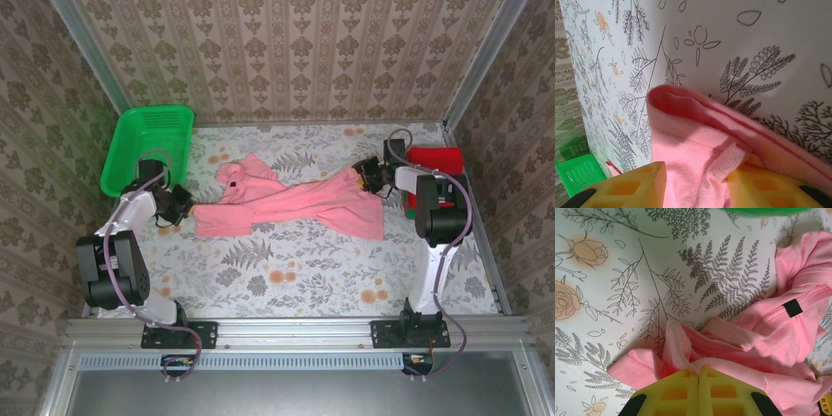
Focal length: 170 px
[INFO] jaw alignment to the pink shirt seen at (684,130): Left 0.6 centimetres / up 2.1 centimetres.
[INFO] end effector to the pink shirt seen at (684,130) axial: 0.6 centimetres.
